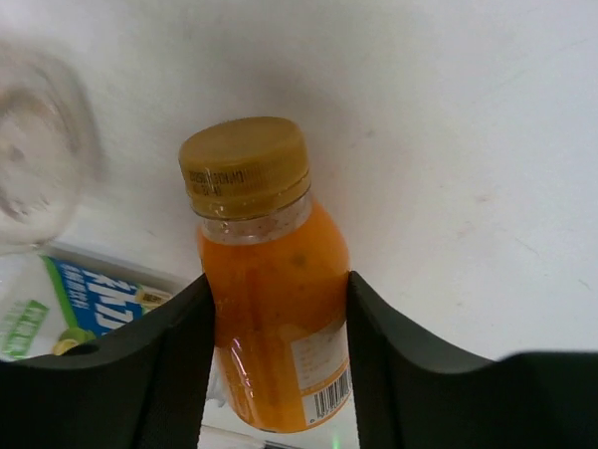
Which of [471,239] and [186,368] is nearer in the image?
[186,368]

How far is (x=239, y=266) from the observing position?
0.120 meters

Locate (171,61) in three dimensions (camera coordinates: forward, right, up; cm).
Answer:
(14.3, -4.7, 6.0)

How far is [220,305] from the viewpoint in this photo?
127mm

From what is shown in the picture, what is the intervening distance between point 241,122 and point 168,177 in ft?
0.177

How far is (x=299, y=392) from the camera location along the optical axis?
0.135 metres

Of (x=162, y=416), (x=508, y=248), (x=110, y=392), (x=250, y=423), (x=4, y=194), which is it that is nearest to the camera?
(x=110, y=392)

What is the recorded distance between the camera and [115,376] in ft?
0.202

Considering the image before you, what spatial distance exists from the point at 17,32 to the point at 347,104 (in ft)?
0.394

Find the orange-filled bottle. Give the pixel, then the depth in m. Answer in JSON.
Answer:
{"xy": [272, 319], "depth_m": 0.121}

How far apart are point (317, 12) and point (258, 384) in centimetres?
13.0

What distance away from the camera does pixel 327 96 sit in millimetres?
152

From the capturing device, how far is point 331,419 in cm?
33.4

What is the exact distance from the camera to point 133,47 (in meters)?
0.140

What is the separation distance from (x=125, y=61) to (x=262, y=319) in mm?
105

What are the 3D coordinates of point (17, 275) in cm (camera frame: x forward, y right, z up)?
(21.4, -15.7, -2.8)

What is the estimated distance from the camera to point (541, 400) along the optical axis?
3.1 centimetres

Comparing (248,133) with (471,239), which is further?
(471,239)
